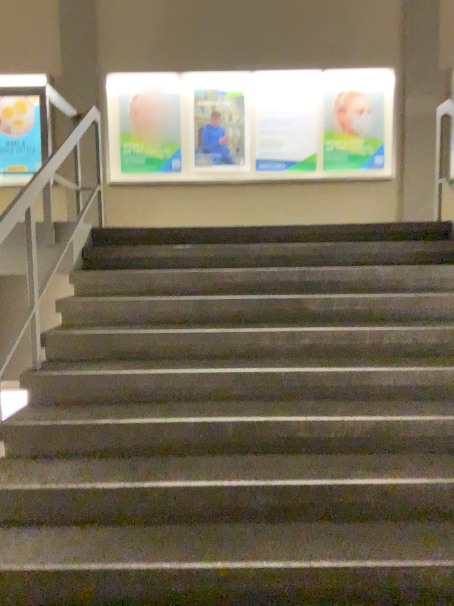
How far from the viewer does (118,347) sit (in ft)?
8.87

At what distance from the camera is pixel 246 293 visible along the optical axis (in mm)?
3281

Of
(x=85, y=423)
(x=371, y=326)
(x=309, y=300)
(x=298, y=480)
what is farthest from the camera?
(x=309, y=300)

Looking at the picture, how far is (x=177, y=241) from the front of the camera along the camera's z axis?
3727 millimetres

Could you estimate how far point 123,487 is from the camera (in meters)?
2.06

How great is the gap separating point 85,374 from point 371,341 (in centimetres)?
150

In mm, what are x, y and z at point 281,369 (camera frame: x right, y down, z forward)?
(275, 362, 2486)

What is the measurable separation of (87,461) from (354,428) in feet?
3.98

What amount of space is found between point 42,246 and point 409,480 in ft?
8.33

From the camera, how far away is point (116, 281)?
344 cm

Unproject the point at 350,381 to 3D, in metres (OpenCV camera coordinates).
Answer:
(0.62, 0.42, 2.49)

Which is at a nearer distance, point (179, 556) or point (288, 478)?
point (179, 556)

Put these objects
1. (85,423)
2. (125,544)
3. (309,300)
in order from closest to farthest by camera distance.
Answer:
(125,544)
(85,423)
(309,300)

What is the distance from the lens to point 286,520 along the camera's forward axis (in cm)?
202

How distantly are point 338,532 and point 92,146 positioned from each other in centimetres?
316

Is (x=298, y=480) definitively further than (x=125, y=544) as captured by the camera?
Yes

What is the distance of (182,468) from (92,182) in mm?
2412

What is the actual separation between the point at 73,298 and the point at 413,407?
84.9 inches

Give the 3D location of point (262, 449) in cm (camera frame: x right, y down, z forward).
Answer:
(16, 69, 224)

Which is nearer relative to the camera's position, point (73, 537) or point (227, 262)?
point (73, 537)

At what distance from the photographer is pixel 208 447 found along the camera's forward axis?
2.25 m

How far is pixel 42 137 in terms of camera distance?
10.9 ft

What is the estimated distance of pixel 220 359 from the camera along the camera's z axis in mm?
2754
